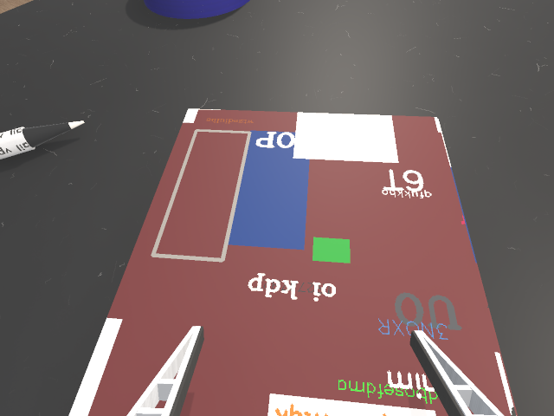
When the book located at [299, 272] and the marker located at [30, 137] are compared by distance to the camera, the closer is the book.
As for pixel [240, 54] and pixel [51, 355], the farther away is pixel [240, 54].
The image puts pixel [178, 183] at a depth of 16.3 centimetres.
